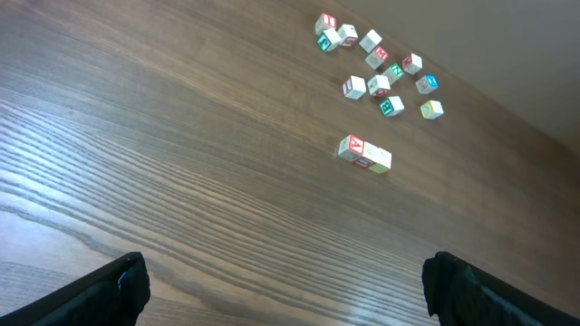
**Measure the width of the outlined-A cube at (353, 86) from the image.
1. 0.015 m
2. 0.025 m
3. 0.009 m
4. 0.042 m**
4.

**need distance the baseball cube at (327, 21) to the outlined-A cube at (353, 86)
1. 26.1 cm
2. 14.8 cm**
2.

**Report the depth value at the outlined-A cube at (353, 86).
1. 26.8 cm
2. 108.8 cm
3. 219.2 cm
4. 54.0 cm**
4.

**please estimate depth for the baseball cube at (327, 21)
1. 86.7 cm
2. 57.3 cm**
2.

